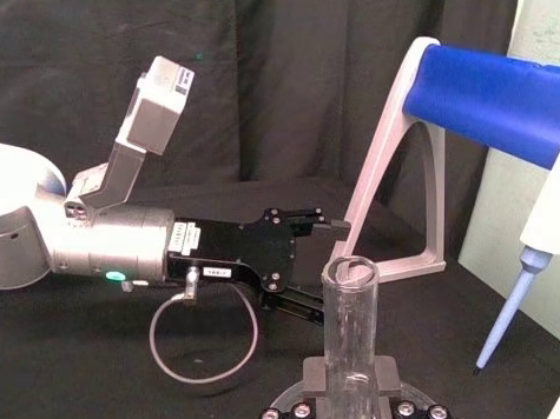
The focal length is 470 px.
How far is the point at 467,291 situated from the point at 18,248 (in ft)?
1.517

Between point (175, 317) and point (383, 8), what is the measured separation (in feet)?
1.949

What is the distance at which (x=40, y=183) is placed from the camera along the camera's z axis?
0.355 m

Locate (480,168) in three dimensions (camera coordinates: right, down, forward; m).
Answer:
(0.417, -0.085, 0.938)

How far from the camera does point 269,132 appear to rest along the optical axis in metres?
0.813

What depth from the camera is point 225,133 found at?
0.778 m

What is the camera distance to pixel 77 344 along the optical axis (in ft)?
1.412

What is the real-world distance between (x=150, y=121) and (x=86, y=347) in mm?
257

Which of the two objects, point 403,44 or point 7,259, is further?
point 403,44

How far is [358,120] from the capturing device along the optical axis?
838mm

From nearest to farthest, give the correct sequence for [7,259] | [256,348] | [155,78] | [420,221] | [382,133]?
[155,78] → [7,259] → [256,348] → [382,133] → [420,221]

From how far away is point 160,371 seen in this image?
1.321 ft

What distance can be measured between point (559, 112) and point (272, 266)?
0.233 metres

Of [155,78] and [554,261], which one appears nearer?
[155,78]

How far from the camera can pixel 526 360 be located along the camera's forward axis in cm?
43.6

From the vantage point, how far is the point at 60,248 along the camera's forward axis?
338 millimetres

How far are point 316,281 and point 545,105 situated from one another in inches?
12.23

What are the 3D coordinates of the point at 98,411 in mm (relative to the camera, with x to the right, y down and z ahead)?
(-139, 156, 363)

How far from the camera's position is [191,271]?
35.3 centimetres

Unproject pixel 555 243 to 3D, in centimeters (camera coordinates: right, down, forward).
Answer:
(17.3, 2.1, 27.7)

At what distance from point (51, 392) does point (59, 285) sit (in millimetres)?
157

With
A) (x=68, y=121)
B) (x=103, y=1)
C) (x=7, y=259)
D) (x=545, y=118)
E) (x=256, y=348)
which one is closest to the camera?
(x=545, y=118)
